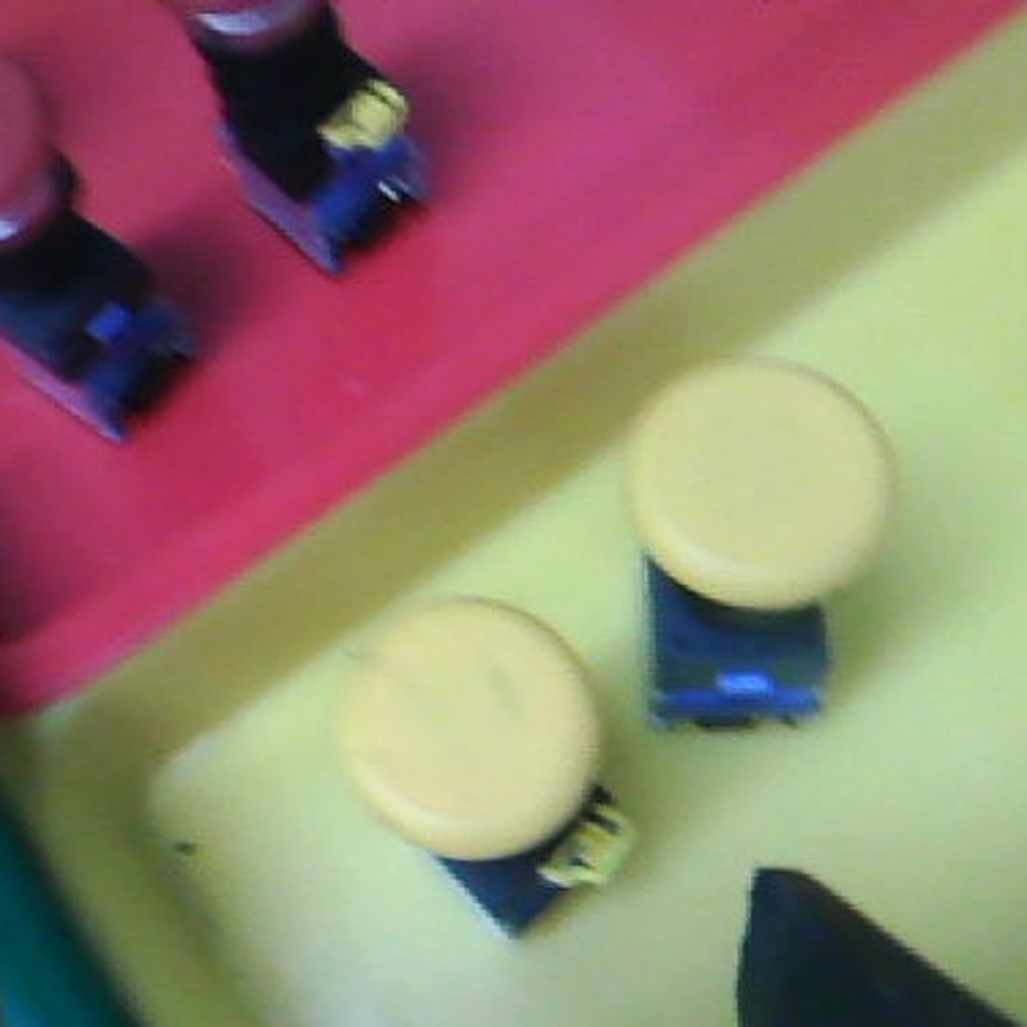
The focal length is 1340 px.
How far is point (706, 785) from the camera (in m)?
0.255
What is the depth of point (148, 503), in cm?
30.0
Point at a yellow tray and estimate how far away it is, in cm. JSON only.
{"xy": [1006, 258], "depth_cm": 28.1}
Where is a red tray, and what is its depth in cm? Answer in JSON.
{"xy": [594, 129], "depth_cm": 31.0}
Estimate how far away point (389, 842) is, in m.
0.265
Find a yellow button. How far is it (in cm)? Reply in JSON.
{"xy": [757, 465], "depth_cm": 19.5}
